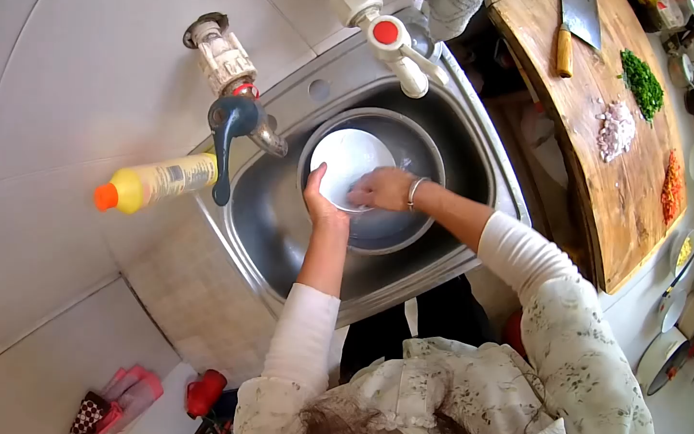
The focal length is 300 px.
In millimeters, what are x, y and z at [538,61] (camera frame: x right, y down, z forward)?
(333, -254, 377)

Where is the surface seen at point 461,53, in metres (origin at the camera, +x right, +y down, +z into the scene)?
(0.417, -0.565, 0.881)

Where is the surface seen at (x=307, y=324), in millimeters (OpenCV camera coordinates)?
(-50, 141, 373)

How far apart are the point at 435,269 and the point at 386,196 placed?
15.0cm

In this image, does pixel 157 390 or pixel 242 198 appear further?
pixel 157 390

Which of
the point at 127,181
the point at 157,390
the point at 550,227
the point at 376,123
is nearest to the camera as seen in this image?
the point at 127,181

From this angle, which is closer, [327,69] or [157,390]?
[327,69]

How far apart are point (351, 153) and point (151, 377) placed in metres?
1.59

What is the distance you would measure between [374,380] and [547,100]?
1.679 ft

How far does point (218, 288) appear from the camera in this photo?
1.40 meters

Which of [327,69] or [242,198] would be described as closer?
[327,69]

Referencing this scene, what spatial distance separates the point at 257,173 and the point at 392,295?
0.32m

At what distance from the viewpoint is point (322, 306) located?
1.300 feet

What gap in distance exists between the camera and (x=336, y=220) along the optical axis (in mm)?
465

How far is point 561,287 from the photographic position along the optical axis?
238mm

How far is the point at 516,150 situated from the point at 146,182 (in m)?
1.14

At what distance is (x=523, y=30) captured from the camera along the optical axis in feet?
1.20

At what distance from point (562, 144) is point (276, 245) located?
59.9cm

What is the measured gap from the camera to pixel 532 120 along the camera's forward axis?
0.76 metres

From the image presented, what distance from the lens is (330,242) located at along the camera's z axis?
44.8 centimetres

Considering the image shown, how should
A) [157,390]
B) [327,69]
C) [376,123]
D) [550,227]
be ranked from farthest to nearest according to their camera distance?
[157,390]
[550,227]
[376,123]
[327,69]

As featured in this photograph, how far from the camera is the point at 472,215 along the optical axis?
1.186ft

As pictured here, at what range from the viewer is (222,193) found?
0.526ft
